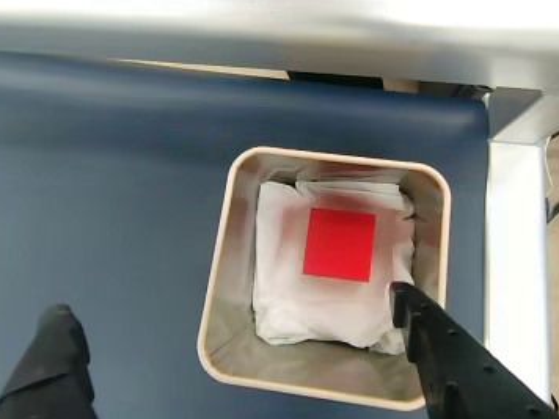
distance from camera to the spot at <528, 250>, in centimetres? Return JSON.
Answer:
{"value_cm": 19.1}
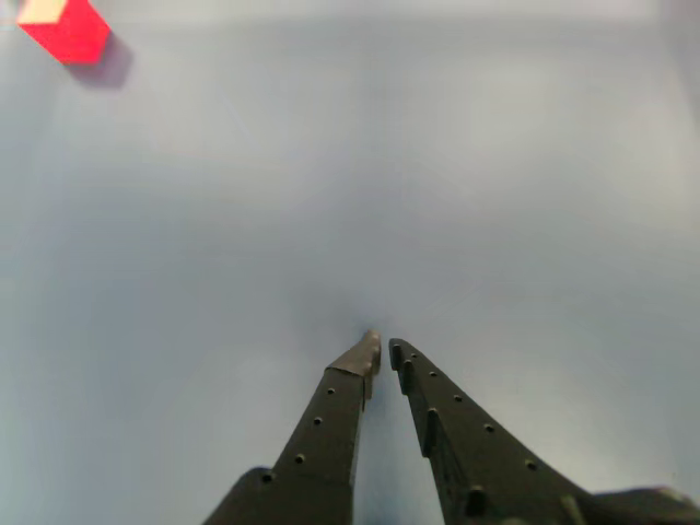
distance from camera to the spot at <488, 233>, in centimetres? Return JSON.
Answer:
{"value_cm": 14.3}
